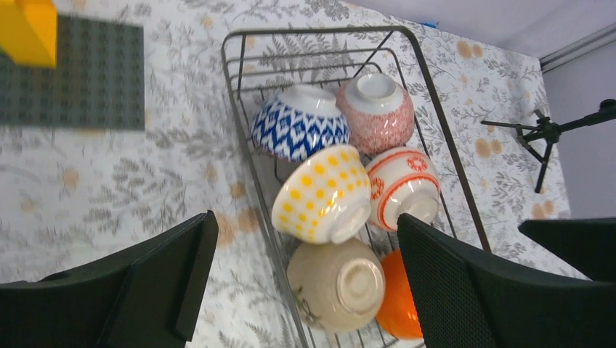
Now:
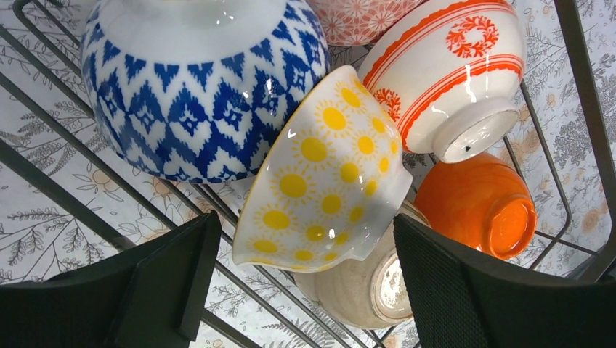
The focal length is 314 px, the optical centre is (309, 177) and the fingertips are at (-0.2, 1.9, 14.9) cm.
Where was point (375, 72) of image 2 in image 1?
[374, 169]
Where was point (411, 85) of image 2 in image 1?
[390, 177]
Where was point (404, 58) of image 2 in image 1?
[387, 166]
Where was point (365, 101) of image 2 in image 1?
[351, 160]
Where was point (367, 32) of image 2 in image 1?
[367, 147]
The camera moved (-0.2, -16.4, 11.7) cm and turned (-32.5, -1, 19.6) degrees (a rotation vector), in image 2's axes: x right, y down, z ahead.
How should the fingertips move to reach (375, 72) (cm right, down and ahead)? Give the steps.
Match in image 1: (374, 169)
Lens distortion: small
Without the rotation = (374, 169) rotated by (32.5, 1, -19.6) degrees = (352, -62)
Disparity in y = -62 − 72 = -134 px
Pixels from centre = -62 − 177 = -239 px
Depth = (focal length × move down − pixels from centre × move ahead) / disparity = (314 × (-16.4) − (-239) × 11.7) / (-134) = (-5149.6 − (-2796.3)) / (-134) = -2353.3 / (-134) = 17.6 cm
Right of the camera = (x − centre x) × depth / focal length = (375 − 309) × 17.6 / 314 = 3.7 cm
Down from the camera = (y − centre y) × depth / focal length = (72 − 177) × 17.6 / 314 = -5.9 cm
Offset = (right, down, depth) − fingertips = (3.7, -5.9, 17.6) − (-0.2, 1.9, 14.9) = (3.9, -7.8, 2.7) cm
Between the fingers? no
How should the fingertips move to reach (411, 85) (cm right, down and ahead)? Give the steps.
Match in image 1: (390, 177)
Lens distortion: small
Without the rotation = (390, 177) rotated by (32.5, 1, -19.6) degrees = (373, -58)
Disparity in y = -58 − 85 = -143 px
Pixels from centre = -58 − 177 = -235 px
Depth = (focal length × move down − pixels from centre × move ahead) / disparity = (314 × (-16.4) − (-235) × 11.7) / (-143) = (-5149.6 − (-2749.5)) / (-143) = -2400.1 / (-143) = 16.8 cm
Right of the camera = (x − centre x) × depth / focal length = (411 − 309) × 16.8 / 314 = 5.5 cm
Down from the camera = (y − centre y) × depth / focal length = (85 − 177) × 16.8 / 314 = -4.9 cm
Offset = (right, down, depth) − fingertips = (5.5, -4.9, 16.8) − (-0.2, 1.9, 14.9) = (5.7, -6.8, 1.9) cm
Between the fingers? no
